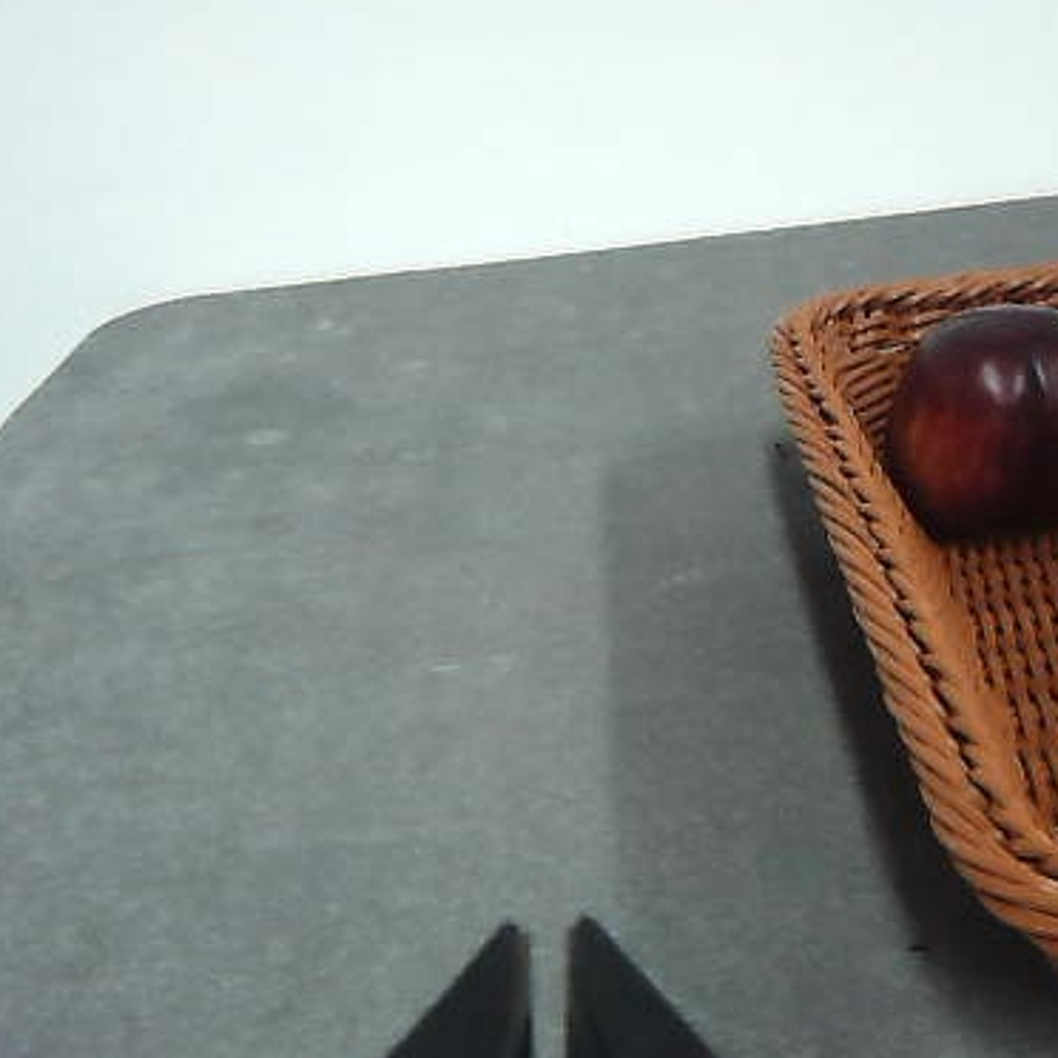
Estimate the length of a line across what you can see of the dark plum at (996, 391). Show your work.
True span ~ 6.3 cm
Edge pixels: (986, 309), (1014, 532)
Apparent span = sqrt((1014 - 986)**2 + (532 - 309)**2) = 225 px
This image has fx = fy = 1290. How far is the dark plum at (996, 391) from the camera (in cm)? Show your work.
Distance = focal length * true span / apparent span = 1290 * 6.3 / 225 = 36.1 cm
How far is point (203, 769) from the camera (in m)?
0.350
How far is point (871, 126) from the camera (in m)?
0.671
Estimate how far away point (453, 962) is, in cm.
28.1
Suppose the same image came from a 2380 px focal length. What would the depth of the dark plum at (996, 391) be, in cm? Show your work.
Distance = focal length * true span / apparent span = 2380 * 6.3 / 225 = 66.6 cm
